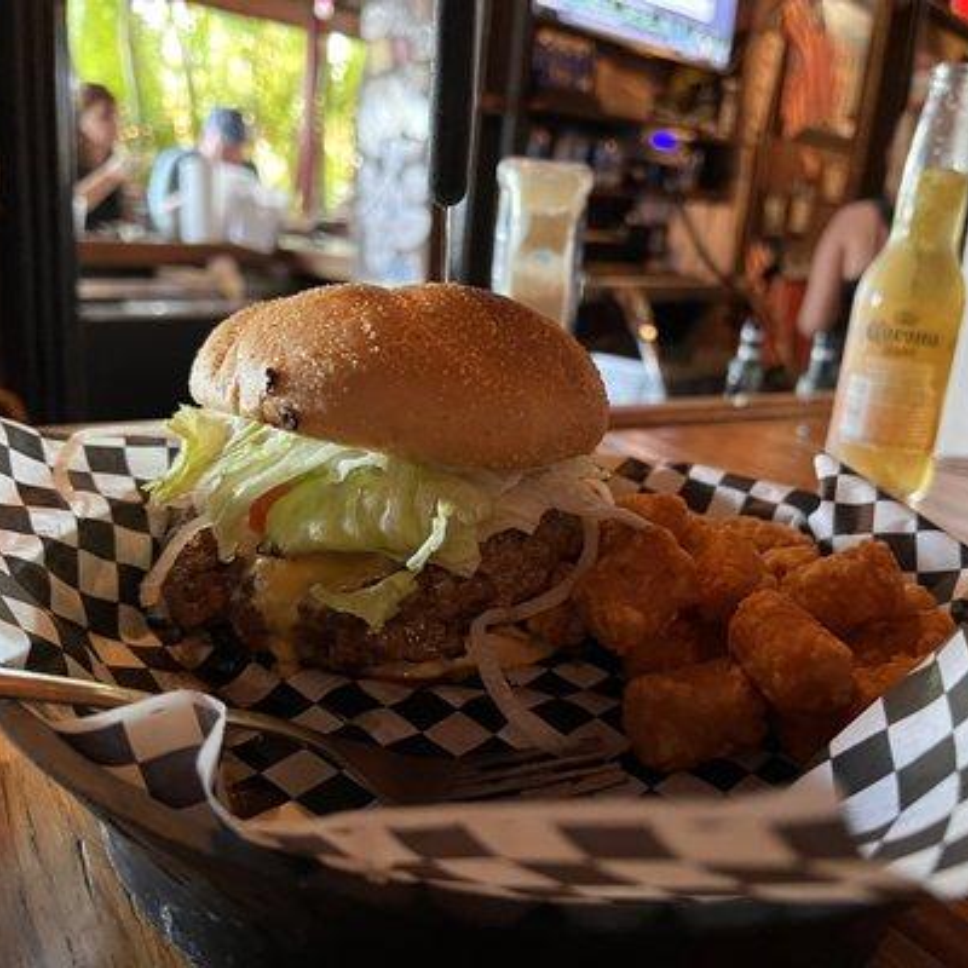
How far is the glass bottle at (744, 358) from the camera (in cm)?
93.0
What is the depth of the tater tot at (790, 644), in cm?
21.1
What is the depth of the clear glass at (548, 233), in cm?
51.4
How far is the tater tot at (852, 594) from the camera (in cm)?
23.7
